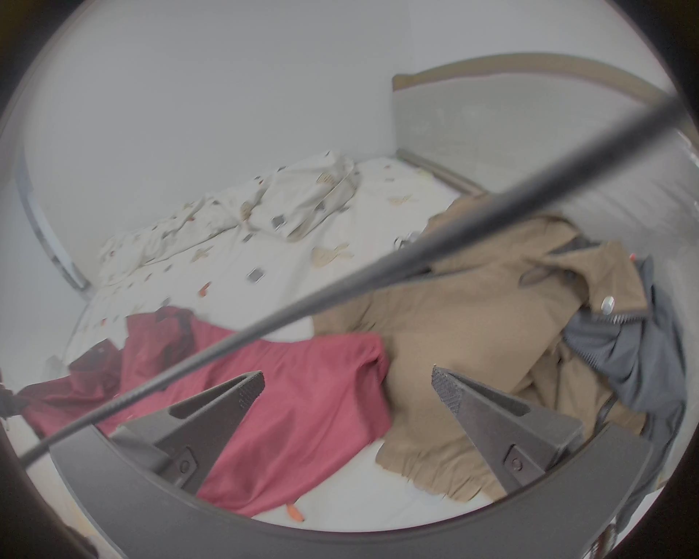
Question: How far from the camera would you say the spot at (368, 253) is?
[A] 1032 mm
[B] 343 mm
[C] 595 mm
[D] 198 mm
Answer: B

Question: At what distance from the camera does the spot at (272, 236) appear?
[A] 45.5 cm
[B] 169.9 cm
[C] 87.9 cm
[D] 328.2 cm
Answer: A

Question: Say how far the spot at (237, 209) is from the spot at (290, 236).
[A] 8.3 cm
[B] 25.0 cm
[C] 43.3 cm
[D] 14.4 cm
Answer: B

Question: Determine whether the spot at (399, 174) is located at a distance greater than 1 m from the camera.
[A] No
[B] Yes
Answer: A

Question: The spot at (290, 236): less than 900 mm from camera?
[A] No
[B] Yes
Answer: B

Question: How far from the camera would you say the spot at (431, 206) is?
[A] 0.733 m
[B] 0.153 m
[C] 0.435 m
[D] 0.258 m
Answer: C

